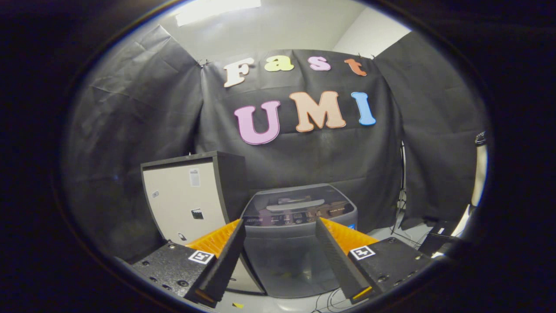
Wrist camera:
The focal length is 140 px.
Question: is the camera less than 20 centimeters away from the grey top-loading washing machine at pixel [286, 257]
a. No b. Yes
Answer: a.

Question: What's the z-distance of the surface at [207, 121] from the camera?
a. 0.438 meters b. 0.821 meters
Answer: b.

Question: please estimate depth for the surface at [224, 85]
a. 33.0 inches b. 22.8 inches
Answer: a.

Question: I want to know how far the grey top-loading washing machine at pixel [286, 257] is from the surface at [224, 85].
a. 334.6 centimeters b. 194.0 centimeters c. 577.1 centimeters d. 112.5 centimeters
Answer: d.

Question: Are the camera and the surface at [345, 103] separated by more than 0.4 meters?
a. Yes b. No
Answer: a.

